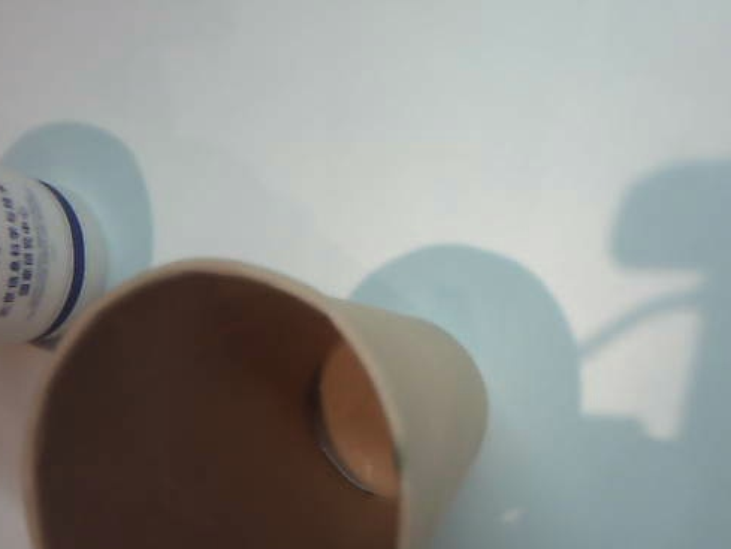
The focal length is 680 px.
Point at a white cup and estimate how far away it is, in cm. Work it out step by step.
Position in the image: (30, 243)
Endpoints: (30, 178), (30, 340)
Size in the image = 340 - 178 = 162 px
True size ≈ 4.9 cm
Distance from the camera = focal length · true size / size in the image = 680 · 4.9 / 162 = 20.6 cm
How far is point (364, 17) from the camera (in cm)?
20.8
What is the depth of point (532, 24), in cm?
19.3
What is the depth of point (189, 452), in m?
0.154
